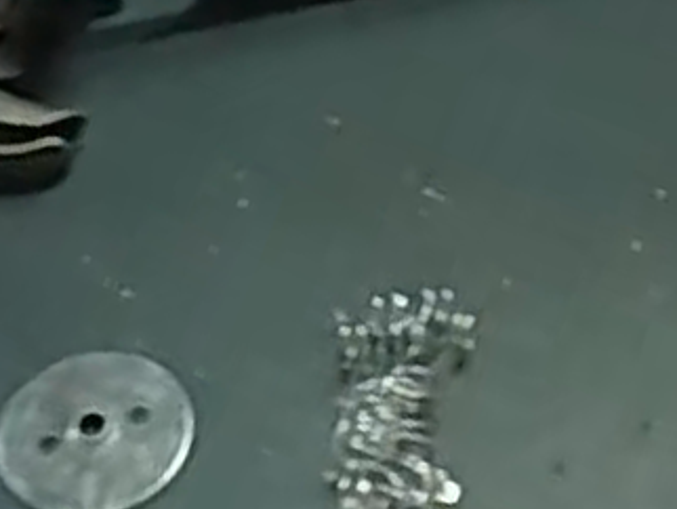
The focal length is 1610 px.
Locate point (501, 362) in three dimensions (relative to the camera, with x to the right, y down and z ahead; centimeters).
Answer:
(4.1, 2.8, 40.9)

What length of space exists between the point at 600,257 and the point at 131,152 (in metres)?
0.135

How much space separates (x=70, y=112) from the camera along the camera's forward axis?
1.502ft

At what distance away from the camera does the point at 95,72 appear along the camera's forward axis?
47.7cm

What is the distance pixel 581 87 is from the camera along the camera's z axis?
1.523 feet

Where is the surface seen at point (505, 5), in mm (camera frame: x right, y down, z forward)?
(51, -76, 490)

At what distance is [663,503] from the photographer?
0.382 m

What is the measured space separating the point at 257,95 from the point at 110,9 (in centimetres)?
6.0

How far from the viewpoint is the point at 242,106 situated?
0.469 m

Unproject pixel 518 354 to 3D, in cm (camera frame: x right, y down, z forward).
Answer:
(4.6, 2.6, 41.1)

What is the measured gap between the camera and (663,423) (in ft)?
1.304

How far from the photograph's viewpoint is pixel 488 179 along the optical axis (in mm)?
448

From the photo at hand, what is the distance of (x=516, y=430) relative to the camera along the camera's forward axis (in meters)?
0.397

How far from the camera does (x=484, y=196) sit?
44.4 cm
